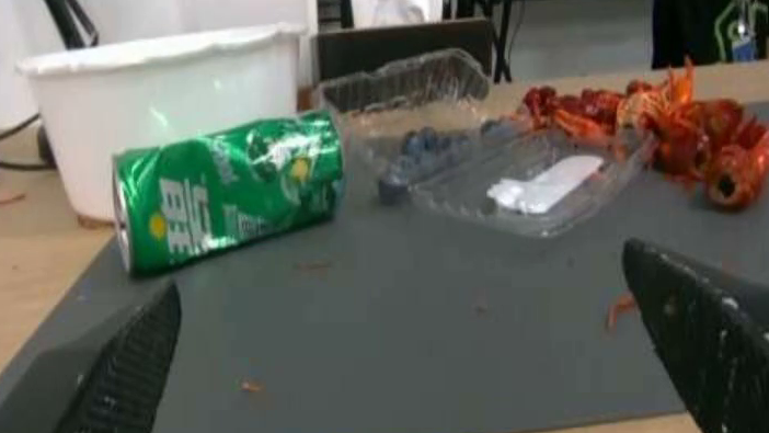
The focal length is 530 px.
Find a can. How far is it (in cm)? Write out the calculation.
Pixel: (198, 196)
Edge pixels: (115, 217), (342, 164)
Apparent size = √((342 - 115)² + (217 - 164)²) = 233 px
True size ≈ 14.4 cm
Distance = focal length · true size / apparent size = 530 · 14.4 / 233 = 32.8 cm
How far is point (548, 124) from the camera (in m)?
0.500
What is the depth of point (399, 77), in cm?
47.8
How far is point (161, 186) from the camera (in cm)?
31.3
